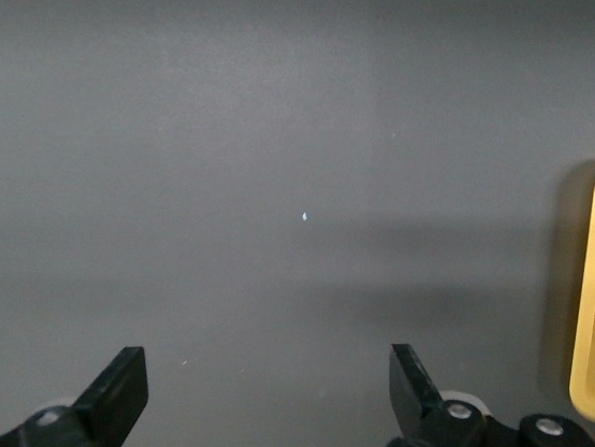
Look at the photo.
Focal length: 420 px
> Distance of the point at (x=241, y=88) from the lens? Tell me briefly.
Around 0.412 m.
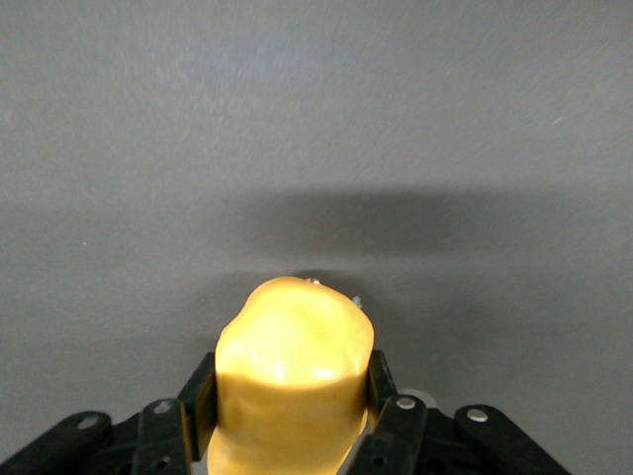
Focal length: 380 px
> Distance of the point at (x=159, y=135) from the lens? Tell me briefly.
Around 0.160 m.
